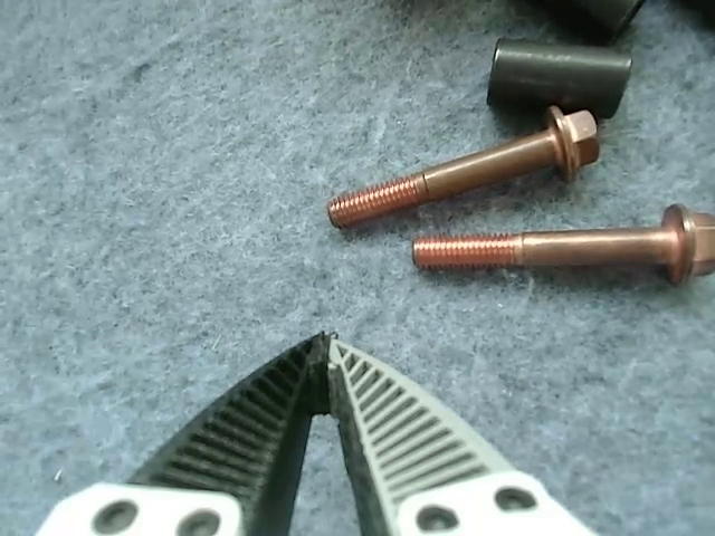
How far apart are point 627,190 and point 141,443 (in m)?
0.161

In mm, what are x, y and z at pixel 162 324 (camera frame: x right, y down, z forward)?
(-62, 18, 161)

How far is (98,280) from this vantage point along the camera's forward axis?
0.168 m

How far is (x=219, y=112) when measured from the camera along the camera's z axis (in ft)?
0.549

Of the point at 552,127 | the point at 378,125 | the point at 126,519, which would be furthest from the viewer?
the point at 378,125

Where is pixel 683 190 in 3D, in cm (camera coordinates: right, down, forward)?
(8.7, -2.1, 13.5)

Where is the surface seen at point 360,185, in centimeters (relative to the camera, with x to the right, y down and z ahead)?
(0.1, -2.5, 15.4)

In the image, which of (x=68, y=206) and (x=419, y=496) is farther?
(x=68, y=206)

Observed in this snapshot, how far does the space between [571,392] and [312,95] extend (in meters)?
0.116

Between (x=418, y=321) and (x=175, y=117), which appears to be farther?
(x=175, y=117)

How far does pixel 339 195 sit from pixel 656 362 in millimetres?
98

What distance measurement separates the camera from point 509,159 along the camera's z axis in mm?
136

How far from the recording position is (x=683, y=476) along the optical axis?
12.5 cm

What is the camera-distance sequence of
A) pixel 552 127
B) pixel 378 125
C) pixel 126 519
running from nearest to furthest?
1. pixel 126 519
2. pixel 552 127
3. pixel 378 125

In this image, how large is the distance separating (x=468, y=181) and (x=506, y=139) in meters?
0.019

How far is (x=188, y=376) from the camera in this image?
15.7 centimetres

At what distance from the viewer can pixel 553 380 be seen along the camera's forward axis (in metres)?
0.135

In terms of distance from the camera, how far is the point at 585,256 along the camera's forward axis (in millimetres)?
129

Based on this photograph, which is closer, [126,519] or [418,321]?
[126,519]

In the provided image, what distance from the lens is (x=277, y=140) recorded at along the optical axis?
0.161 meters

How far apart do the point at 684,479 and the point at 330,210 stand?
0.115 meters

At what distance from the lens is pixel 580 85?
132 mm

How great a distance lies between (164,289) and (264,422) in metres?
0.083
